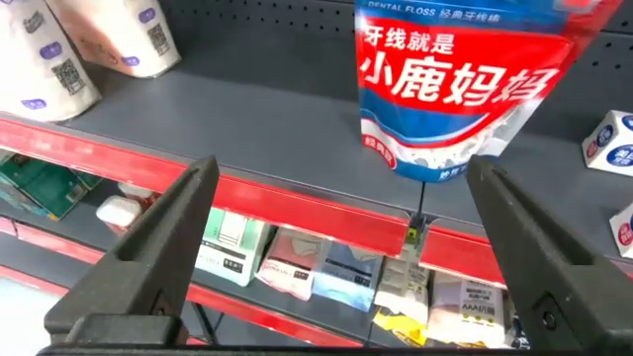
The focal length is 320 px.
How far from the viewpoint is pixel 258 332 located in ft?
3.049

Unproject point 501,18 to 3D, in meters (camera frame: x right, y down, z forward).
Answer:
(0.112, -0.095, 0.193)

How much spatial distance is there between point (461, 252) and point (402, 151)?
9.5 cm

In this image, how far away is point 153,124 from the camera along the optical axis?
36.5 cm

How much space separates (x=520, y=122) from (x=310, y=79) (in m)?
0.241

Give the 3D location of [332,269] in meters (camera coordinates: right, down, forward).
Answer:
(0.038, 0.176, 0.627)

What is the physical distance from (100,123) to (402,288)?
0.532m

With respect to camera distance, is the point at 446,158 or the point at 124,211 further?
the point at 124,211

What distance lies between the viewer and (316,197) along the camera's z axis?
0.290 metres

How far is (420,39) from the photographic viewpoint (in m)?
0.217

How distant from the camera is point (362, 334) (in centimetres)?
59.0

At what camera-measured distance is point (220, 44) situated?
47.8cm

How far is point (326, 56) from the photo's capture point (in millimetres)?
443

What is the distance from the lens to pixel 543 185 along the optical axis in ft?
0.941

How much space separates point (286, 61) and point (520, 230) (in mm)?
394

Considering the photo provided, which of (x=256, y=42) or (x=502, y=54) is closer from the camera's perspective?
(x=502, y=54)

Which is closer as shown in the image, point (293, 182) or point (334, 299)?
point (293, 182)
